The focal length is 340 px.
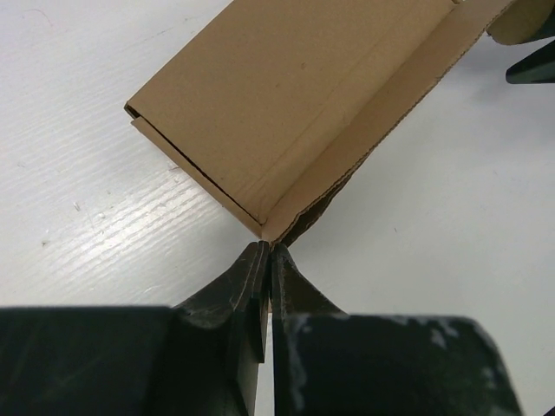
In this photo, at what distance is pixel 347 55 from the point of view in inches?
6.79

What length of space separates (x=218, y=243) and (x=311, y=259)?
0.064m

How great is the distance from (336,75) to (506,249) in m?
0.195

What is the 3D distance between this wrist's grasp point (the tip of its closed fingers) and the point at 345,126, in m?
0.072

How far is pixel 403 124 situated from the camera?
24.5cm

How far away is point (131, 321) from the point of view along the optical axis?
0.110 ft

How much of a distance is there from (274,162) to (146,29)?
0.430ft

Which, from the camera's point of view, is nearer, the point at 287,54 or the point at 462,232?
the point at 287,54

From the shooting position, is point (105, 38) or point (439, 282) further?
point (439, 282)

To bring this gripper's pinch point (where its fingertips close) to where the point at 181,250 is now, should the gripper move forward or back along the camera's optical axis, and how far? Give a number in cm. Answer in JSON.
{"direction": "forward", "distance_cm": 6.7}

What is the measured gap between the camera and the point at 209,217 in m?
0.220

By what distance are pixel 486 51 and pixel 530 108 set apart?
0.186 feet

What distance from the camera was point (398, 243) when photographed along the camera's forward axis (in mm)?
242

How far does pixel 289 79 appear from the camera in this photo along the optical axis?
17.0 centimetres

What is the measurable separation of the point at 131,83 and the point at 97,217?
0.086 metres

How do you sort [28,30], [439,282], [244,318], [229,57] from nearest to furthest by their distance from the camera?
1. [244,318]
2. [229,57]
3. [28,30]
4. [439,282]

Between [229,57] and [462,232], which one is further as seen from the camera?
[462,232]

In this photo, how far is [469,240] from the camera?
25.2cm

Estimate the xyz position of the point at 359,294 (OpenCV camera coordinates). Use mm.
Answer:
(56, 60, 236)

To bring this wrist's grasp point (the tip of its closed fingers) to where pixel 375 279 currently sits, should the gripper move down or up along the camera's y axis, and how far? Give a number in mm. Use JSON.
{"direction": "down", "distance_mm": 34}

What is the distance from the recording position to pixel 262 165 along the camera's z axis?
169 millimetres

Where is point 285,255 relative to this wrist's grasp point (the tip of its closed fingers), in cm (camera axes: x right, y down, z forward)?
(0.7, 0.1, -2.5)

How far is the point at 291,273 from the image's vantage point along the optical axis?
0.104 meters

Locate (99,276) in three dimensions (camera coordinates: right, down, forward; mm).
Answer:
(-111, 42, 208)

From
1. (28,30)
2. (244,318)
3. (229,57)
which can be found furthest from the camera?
(28,30)

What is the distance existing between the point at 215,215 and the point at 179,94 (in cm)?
8.1

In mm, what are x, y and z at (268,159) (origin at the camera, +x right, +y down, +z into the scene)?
(-5, -24, 169)
